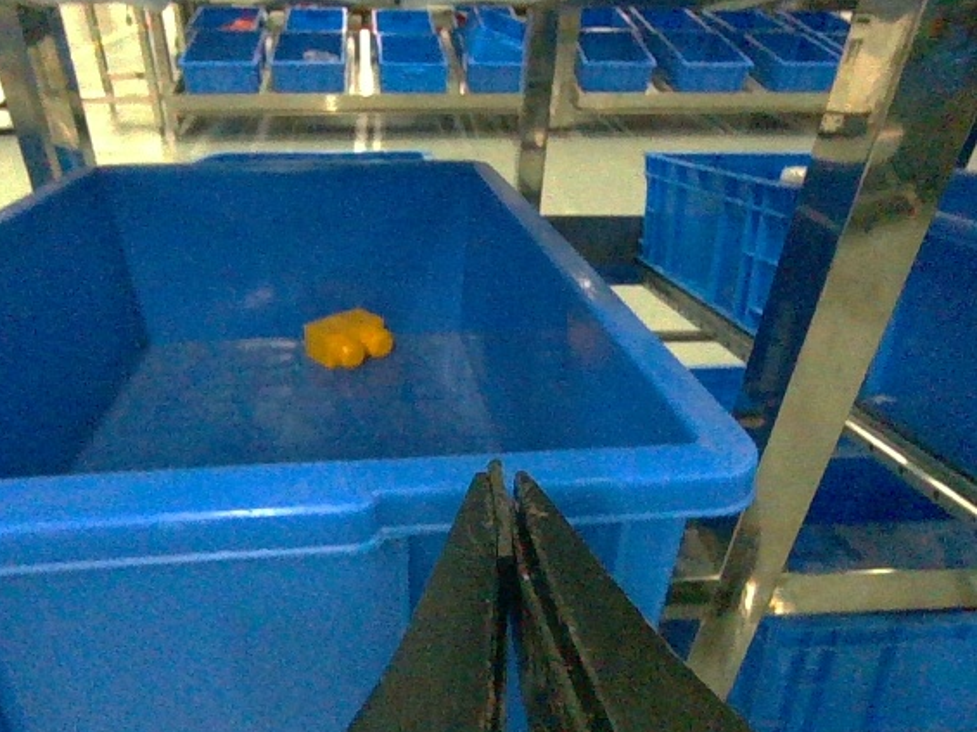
What's the minimum gripper opening that fits around the orange-yellow block?
Answer: Approximately 0.071 metres.
Please report the distance between the lens and the orange-yellow block.
Answer: Maybe 0.609 metres.
